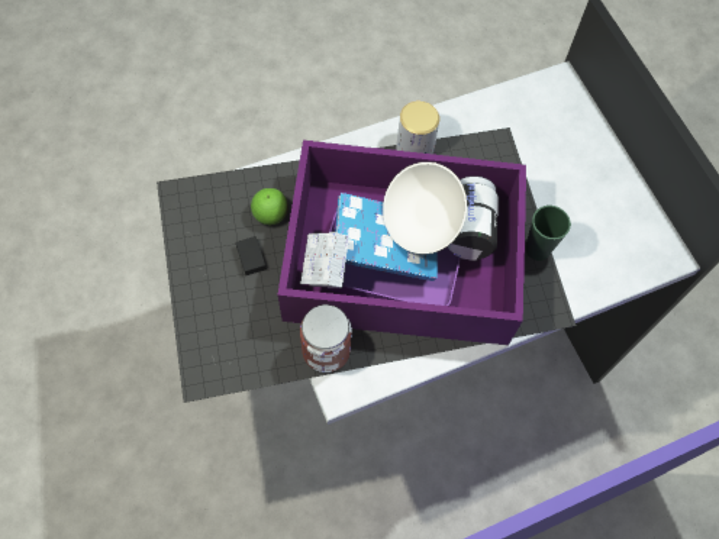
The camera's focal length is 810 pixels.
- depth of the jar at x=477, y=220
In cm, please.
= 139
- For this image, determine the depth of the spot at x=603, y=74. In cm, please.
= 158
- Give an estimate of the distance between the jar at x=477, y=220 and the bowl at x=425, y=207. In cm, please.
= 9
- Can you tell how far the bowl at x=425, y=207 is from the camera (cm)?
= 141
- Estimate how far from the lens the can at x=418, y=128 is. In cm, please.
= 148
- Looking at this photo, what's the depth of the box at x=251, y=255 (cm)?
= 146
